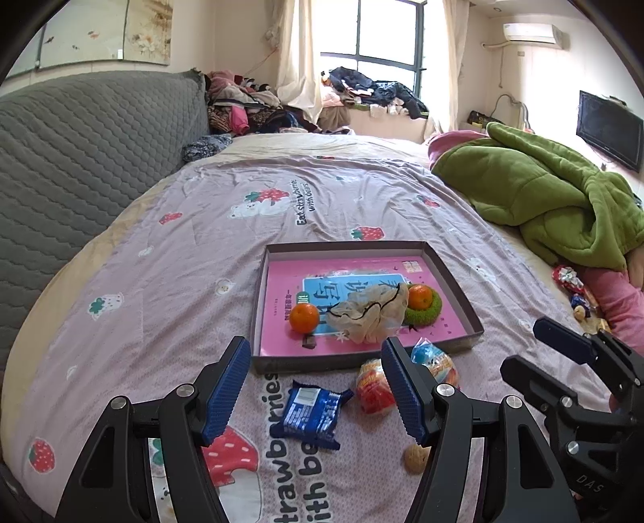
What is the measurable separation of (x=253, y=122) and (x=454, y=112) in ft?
7.113

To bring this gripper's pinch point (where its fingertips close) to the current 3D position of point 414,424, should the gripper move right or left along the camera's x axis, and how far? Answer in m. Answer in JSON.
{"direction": "right", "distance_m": 0.032}

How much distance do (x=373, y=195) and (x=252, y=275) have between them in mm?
424

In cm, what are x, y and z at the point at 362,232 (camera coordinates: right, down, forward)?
(9.4, -9.2, 51.7)

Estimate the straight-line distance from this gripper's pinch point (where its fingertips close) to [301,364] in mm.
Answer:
149

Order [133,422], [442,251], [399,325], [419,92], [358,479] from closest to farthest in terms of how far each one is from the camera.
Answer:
[133,422]
[358,479]
[399,325]
[442,251]
[419,92]

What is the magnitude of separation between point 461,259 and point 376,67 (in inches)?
133.61

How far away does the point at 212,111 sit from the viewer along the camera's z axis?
1.408 meters

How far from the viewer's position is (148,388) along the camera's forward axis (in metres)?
0.230

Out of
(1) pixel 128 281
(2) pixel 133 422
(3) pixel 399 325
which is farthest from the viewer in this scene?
(1) pixel 128 281

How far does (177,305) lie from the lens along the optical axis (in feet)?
1.087

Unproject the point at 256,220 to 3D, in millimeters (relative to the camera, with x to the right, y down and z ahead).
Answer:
(-137, -124, 532)

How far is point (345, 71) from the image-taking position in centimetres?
228.2

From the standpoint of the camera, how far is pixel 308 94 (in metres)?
1.935

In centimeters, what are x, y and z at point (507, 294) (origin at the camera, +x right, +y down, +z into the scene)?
(35.6, 3.5, 36.8)

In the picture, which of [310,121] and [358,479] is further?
[310,121]

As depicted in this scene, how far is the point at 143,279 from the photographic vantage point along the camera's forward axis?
37.2 cm

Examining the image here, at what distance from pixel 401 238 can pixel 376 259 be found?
10.8cm

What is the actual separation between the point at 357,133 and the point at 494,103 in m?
1.966

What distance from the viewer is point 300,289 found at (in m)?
0.379

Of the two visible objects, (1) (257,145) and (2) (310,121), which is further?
(2) (310,121)

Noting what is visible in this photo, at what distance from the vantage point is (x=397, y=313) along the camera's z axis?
0.890 ft

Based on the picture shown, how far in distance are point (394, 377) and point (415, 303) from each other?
0.248 metres

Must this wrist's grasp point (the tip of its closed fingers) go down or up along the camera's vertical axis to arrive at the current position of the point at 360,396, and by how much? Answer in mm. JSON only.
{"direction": "down", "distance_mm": 80}

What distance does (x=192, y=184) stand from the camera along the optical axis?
0.703 metres

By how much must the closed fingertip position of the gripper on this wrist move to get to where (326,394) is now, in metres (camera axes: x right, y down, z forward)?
(0.008, 0.083, 0.096)

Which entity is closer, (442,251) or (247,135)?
(442,251)
